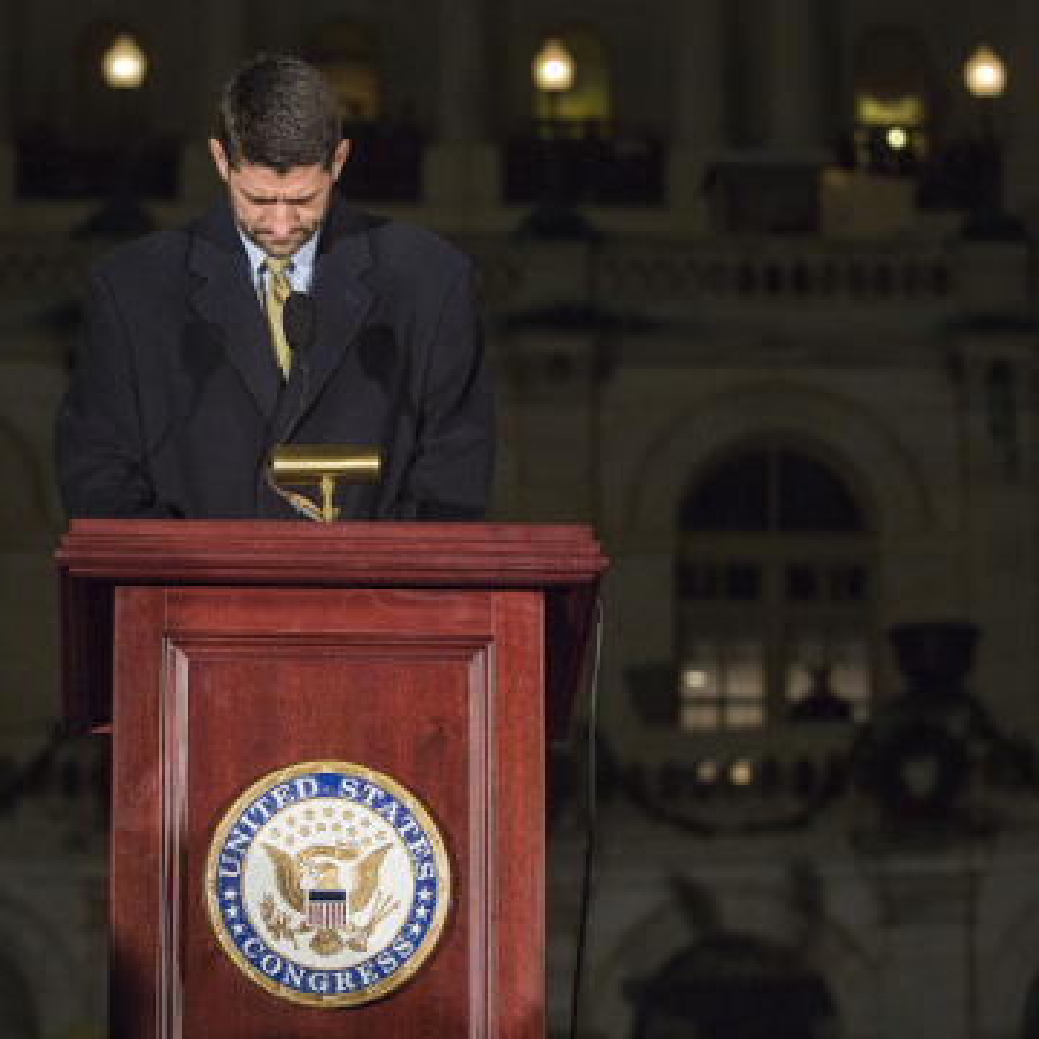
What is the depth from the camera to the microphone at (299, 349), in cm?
665.2
